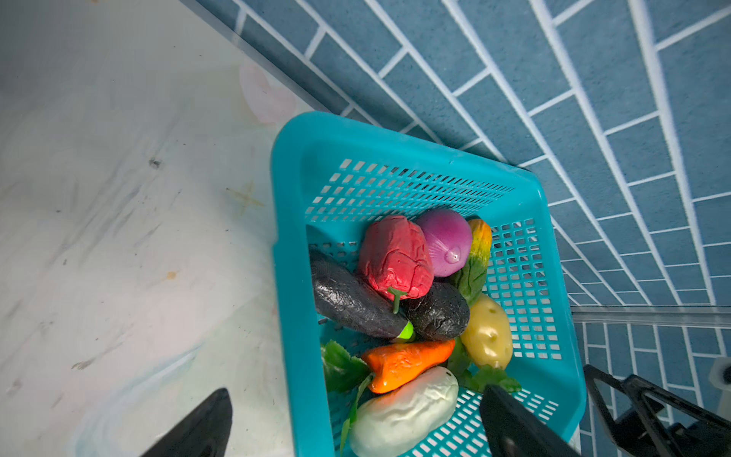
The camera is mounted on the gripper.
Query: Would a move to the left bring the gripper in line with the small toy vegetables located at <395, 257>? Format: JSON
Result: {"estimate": false}
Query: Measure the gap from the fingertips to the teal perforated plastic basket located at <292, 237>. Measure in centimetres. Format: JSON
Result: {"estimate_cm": 7.2}
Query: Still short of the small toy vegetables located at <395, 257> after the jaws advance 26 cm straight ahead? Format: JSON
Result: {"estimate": false}
